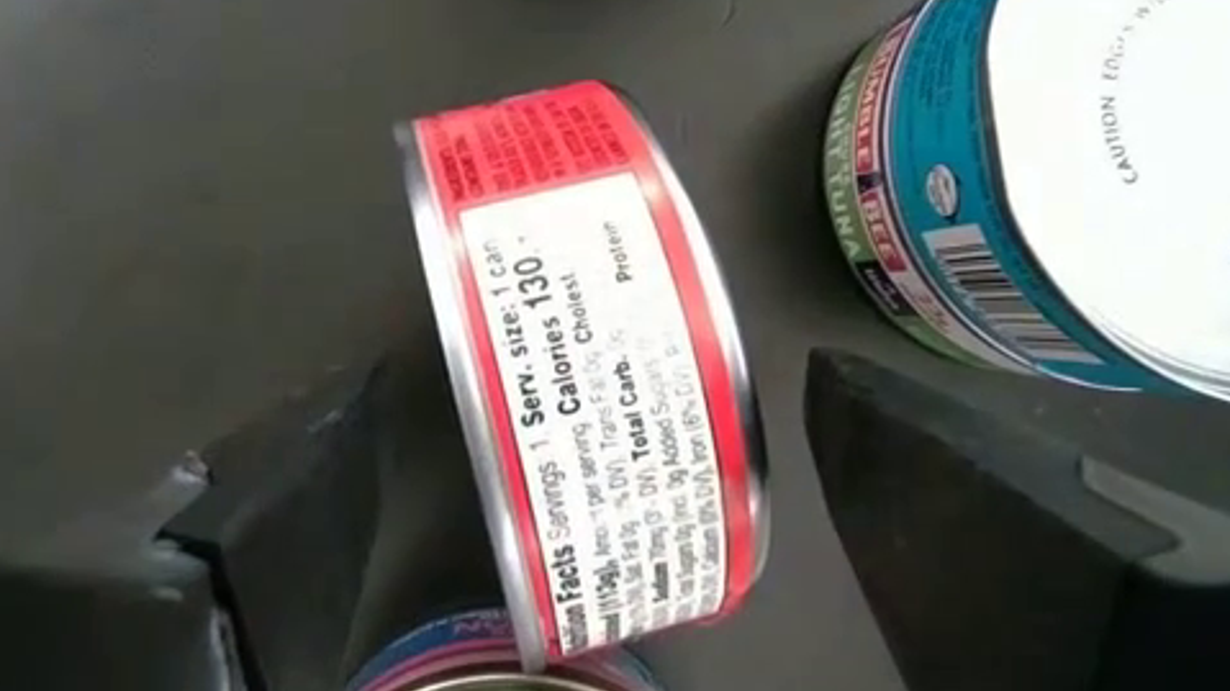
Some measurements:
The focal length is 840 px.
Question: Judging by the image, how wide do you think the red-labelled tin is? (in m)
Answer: 0.033 metres.

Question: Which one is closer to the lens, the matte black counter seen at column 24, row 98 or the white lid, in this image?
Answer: The white lid.

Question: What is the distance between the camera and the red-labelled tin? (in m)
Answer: 0.094 metres.

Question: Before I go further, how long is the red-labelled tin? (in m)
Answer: 0.071 metres.

